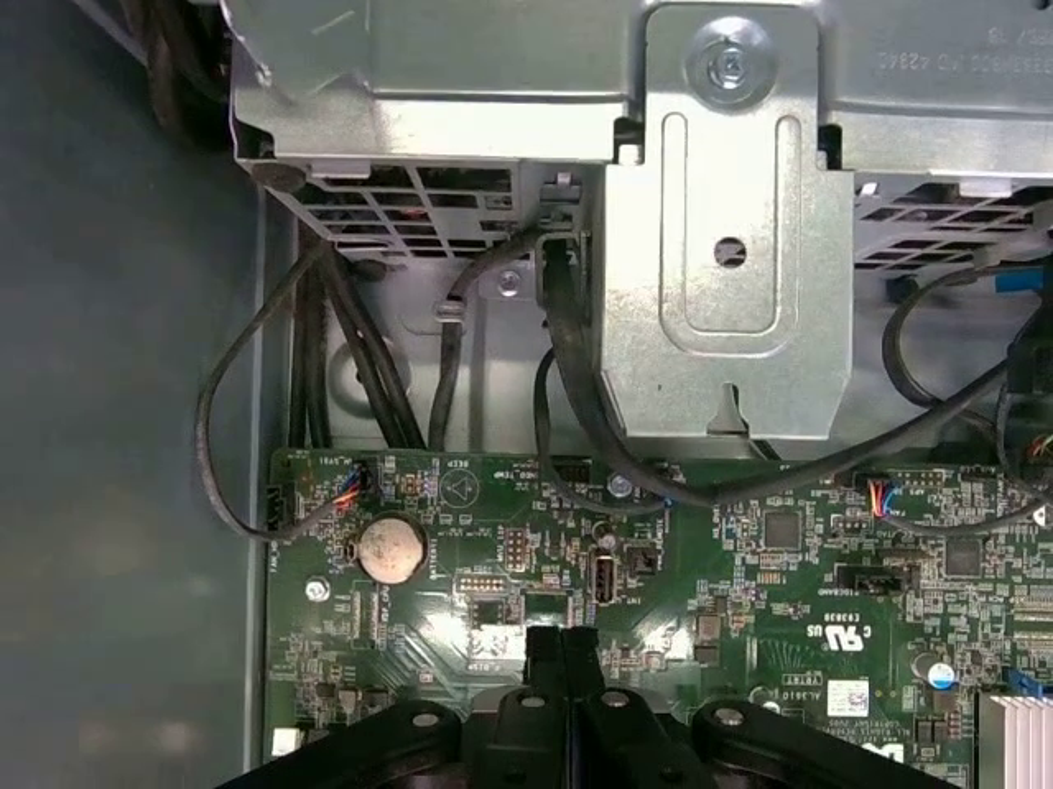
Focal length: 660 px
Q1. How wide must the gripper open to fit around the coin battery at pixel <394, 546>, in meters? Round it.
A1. 0.02 meters.

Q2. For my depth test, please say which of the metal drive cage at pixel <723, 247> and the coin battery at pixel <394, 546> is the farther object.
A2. The coin battery.

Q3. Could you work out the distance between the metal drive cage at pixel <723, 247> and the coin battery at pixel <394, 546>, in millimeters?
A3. 130 millimeters.

